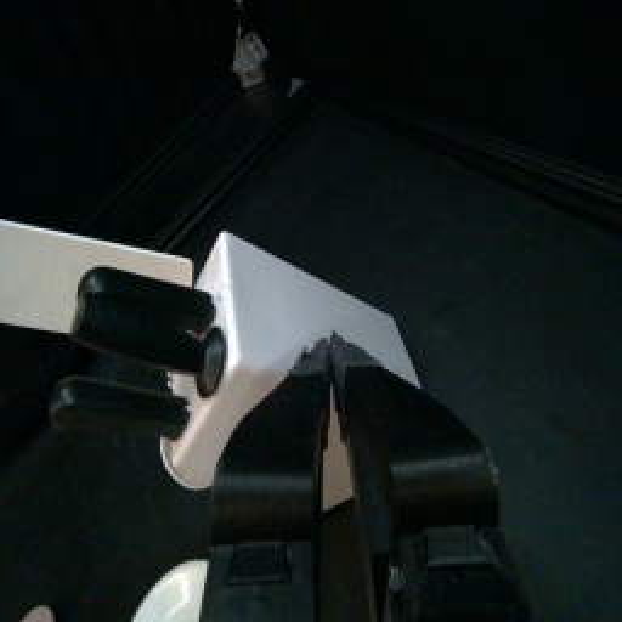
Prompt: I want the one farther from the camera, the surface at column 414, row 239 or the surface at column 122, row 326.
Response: the surface at column 414, row 239

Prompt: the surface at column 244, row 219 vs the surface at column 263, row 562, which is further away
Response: the surface at column 244, row 219

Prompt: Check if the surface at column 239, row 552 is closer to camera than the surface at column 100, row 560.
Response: yes

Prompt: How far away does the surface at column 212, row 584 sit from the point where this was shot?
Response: around 67 mm

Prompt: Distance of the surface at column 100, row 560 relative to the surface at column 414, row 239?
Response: around 316 mm

